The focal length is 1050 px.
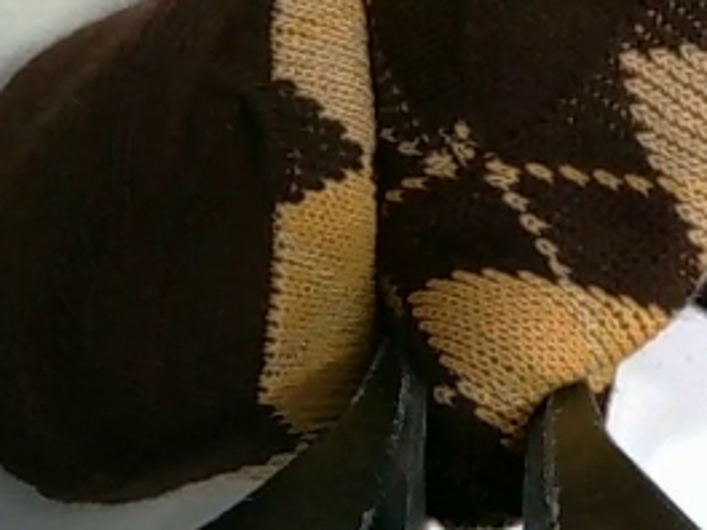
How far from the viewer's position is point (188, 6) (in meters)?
0.120

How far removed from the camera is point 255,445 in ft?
0.424

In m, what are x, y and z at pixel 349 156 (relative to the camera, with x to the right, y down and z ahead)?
(0.000, -0.013, 0.126)

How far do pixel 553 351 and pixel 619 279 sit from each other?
12 millimetres

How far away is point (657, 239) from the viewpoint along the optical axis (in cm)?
12.0

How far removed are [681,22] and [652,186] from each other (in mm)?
19

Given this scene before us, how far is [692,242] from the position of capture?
12.0 cm

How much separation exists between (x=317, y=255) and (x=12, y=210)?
33 mm

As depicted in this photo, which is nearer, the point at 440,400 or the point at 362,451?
the point at 362,451

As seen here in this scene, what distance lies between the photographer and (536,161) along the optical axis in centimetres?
12.0

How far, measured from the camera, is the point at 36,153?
113 millimetres

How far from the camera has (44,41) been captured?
0.391 feet

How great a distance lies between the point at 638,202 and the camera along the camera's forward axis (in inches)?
4.70

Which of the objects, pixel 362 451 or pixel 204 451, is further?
pixel 204 451

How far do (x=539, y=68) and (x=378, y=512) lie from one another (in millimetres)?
57

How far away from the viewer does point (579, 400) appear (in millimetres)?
115

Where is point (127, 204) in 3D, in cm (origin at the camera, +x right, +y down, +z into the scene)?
(-2.3, -0.6, 11.6)

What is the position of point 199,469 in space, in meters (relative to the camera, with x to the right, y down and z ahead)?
(-0.017, 0.024, 0.128)

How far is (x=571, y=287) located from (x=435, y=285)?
0.016 m

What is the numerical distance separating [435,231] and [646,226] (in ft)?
0.082
